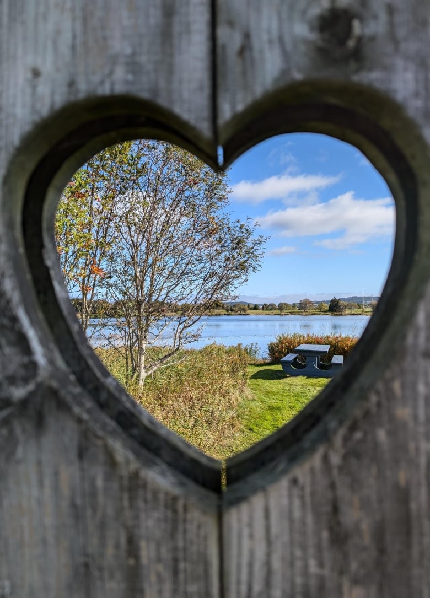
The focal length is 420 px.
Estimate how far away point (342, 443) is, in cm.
16.0
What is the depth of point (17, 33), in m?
0.170
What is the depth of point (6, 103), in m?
0.169
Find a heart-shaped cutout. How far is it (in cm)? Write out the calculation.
Position in the image: (80, 352)
Opposite edges: (30, 182), (212, 486)
Span in the image = √((212 − 30)² + (486 − 182)²) = 354 px
True span ≈ 14.8 cm
Depth = focal length × true span ÷ span in the image = 420 × 14.8 ÷ 354 = 17.6 cm
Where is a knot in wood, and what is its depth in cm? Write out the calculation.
Position in the image: (339, 33)
Opposite edges: (333, 6), (344, 58)
Span in the image = √((344 − 333)² + (58 − 6)²) = 53 px
True span ≈ 2.1 cm
Depth = focal length × true span ÷ span in the image = 420 × 2.1 ÷ 53 = 16.6 cm
